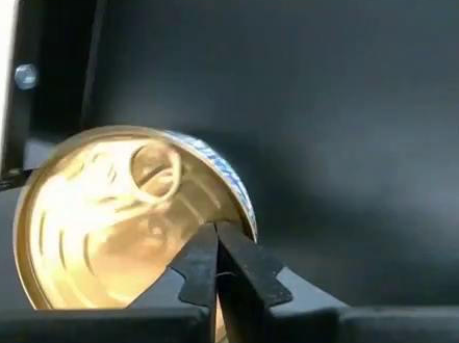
Prompt: In the camera on the hand, the gold-lid tin located at <127, 216> is how much up or down from the gripper center line? In mm, please. Positive means down.
Response: -6

Prompt: Quick one: is the gold-lid tin located at <127, 216> leftward of the tool tip?
Response: yes

